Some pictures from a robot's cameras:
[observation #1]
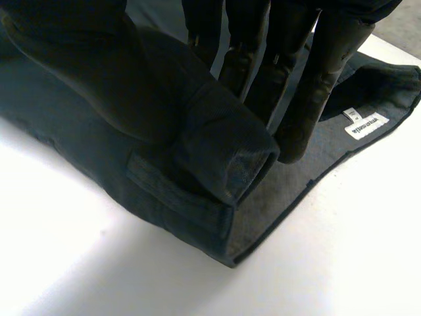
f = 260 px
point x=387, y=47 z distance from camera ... 57.1 centimeters.
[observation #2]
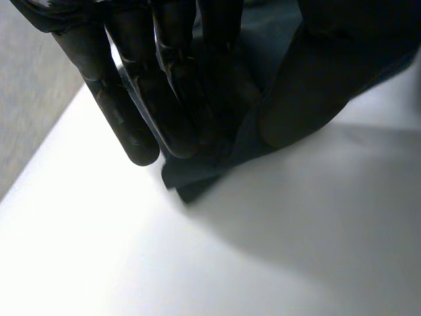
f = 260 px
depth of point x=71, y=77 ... 48.9 centimeters.
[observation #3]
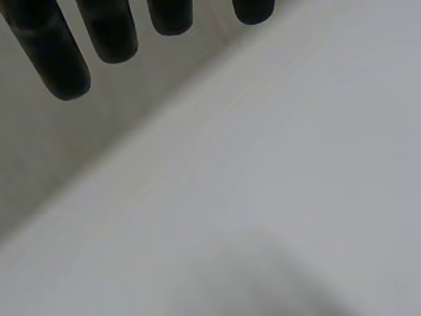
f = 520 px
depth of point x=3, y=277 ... 65.3 centimeters.
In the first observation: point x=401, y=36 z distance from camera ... 57.7 centimeters.
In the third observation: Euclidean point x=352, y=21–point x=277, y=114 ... 16.8 centimeters.
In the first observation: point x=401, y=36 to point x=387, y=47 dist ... 4.5 centimeters.
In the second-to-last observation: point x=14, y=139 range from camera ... 44.7 centimeters.
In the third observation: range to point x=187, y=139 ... 64.5 centimeters.
